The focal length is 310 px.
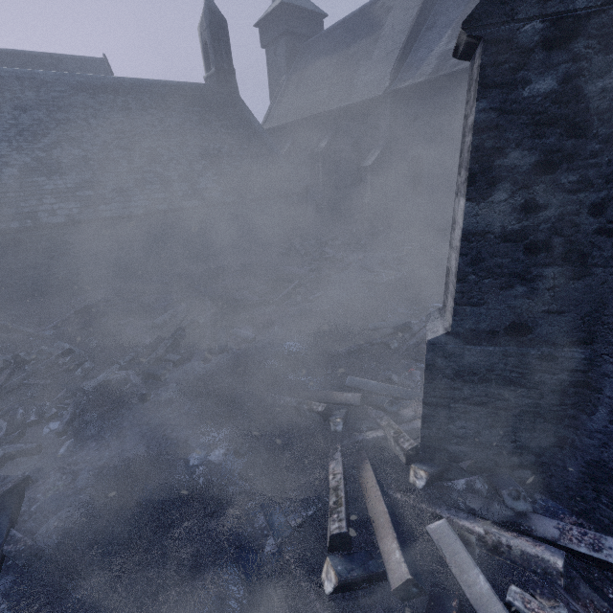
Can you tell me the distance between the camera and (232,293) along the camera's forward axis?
10062 mm

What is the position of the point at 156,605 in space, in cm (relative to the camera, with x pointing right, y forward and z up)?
(-145, 296, -289)

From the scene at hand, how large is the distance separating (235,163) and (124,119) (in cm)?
542

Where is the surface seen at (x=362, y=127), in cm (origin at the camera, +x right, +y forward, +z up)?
(320, 1750, 1020)

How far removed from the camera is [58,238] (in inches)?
452

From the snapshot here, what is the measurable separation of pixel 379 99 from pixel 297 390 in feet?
55.0

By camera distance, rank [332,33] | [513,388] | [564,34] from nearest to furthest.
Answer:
1. [564,34]
2. [513,388]
3. [332,33]

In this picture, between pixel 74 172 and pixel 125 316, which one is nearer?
pixel 125 316

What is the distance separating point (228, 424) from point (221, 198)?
39.8 ft

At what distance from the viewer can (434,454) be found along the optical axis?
3.70 meters

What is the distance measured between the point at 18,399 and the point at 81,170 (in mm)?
10454

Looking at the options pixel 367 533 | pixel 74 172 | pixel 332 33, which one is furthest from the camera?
pixel 332 33

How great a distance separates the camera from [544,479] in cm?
345

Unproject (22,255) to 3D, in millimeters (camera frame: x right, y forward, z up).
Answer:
(-10228, 11039, 1846)

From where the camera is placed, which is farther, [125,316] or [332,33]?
[332,33]

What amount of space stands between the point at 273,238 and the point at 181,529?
48.5 feet

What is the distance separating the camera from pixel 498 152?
2.36 meters

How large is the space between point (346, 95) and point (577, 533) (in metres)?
20.9

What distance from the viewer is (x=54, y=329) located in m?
9.33

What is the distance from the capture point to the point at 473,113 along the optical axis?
234 cm

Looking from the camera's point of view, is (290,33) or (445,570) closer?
(445,570)

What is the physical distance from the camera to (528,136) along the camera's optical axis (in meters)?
2.27

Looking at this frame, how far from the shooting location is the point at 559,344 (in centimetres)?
283
